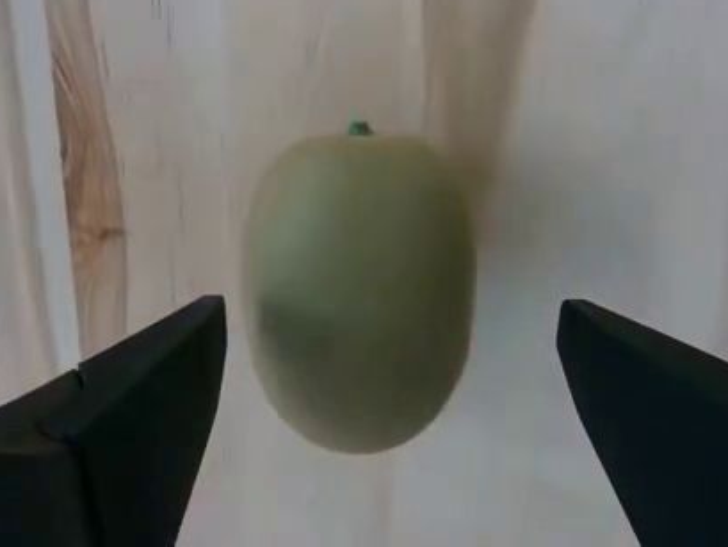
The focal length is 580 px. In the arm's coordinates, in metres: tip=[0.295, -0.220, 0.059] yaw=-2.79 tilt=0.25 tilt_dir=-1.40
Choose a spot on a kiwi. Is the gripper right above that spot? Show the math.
Kiwi: pixel (358, 289)
Spot straight below the gripper: (387, 322)
Offset right in the picture ~ -0.005 m
Offset up in the picture ~ 0.007 m
Picture right, in the arm's axes = (cos(yaw), sin(yaw)) = (cos(-2.79), sin(-2.79)) = (-0.939, -0.344)
Picture up, in the arm's axes = (-sin(yaw), cos(yaw)) = (0.344, -0.939)
Move = offset right * picture right + offset up * picture up = -0.005 * (-0.939, -0.344) + 0.007 * (0.344, -0.939) = (0.007, -0.005) m
Target = tip + move = (0.295, -0.220) + (0.007, -0.005) = (0.302, -0.225) m
Distance to move = sqrt(0.007**2 + (-0.005)**2) = 0.009 m
Lined up (within 0.02 m)? 0.009 < 0.02, so yes
